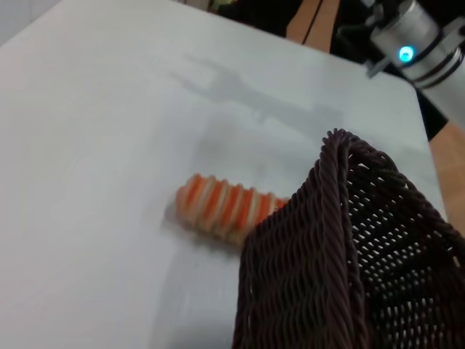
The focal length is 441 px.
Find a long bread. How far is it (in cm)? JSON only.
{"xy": [224, 207], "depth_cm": 43.4}
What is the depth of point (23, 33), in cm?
59.3
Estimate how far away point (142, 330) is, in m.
0.370
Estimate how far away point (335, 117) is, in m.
0.665
